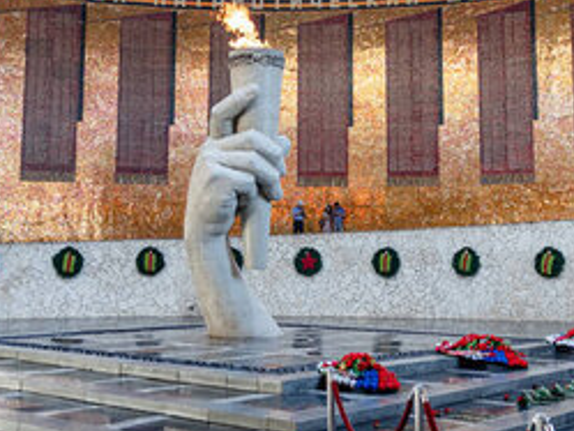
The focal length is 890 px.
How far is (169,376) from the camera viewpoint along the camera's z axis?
846 centimetres

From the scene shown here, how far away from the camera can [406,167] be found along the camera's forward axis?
64.3 feet

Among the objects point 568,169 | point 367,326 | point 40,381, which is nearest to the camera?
point 40,381

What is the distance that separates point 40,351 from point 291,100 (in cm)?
1143

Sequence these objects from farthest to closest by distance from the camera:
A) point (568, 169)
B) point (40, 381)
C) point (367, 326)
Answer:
point (568, 169), point (367, 326), point (40, 381)

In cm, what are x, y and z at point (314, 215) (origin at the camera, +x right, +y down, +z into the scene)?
(62, -2, 2018)

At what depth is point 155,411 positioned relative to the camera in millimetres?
7071

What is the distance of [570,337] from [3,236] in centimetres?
1222

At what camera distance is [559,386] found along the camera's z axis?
26.2 feet

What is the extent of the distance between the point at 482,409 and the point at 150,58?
47.1 feet

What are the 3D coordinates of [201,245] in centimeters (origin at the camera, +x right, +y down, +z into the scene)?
(-100, 34, 1058)

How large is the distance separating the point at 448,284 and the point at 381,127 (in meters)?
3.84

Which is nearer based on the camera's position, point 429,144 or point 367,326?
point 367,326

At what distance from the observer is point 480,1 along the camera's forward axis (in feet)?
63.0

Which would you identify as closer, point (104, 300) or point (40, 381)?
point (40, 381)

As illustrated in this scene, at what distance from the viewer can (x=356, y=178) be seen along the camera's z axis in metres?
19.9

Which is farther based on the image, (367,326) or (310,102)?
(310,102)

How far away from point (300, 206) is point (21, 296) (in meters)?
6.15

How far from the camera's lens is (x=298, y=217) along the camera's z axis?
19700 millimetres

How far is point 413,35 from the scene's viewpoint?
1967cm

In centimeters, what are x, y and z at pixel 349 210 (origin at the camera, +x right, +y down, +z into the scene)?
(139, -12, 1996)

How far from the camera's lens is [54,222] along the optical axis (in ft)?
62.2

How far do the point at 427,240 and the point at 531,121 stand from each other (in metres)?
3.34
